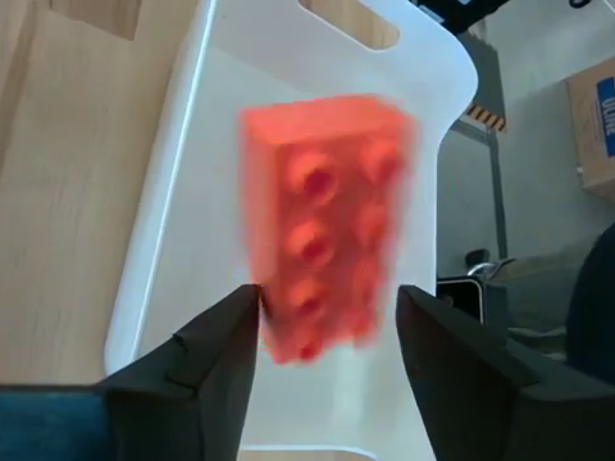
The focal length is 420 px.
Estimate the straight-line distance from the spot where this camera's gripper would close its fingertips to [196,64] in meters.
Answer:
0.08

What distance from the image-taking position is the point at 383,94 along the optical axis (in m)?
0.23

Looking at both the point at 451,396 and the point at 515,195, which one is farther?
the point at 515,195

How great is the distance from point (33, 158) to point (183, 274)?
7.8cm

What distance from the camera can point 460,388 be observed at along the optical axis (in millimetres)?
77

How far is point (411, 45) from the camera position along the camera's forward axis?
8.09 inches

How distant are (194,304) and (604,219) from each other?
119.36 inches

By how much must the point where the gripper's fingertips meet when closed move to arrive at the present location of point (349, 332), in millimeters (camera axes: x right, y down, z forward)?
(4, 8, 4)

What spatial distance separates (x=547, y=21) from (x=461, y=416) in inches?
133.21

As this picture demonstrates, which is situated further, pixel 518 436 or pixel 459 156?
pixel 459 156

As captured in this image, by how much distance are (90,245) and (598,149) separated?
2.95 m

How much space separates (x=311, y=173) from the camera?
0.09 metres

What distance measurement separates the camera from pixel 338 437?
0.719 ft

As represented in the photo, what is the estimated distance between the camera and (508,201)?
199.4 centimetres

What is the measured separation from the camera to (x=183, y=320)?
0.19 metres

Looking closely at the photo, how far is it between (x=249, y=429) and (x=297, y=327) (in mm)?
115

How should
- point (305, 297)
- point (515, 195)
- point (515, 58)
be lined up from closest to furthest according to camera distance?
point (305, 297), point (515, 195), point (515, 58)

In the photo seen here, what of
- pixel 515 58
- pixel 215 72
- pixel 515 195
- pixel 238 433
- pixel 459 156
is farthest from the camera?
pixel 515 58

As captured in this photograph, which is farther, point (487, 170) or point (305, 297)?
point (487, 170)

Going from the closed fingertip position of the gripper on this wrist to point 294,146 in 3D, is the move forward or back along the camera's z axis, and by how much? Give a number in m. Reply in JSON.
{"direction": "back", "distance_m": 0.020}

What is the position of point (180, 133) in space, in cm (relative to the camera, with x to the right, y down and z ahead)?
(-3.7, -2.8, 12.0)

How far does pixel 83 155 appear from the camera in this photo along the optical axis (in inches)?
6.93

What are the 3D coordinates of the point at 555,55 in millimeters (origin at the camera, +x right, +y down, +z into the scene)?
(1590, -1123, 2694)

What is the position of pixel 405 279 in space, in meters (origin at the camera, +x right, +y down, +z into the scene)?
(0.049, 0.025, 0.211)

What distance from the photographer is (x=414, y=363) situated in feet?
0.31

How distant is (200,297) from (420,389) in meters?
0.13

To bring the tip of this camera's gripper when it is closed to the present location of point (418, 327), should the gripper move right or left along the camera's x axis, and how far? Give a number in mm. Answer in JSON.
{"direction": "right", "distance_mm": 18}
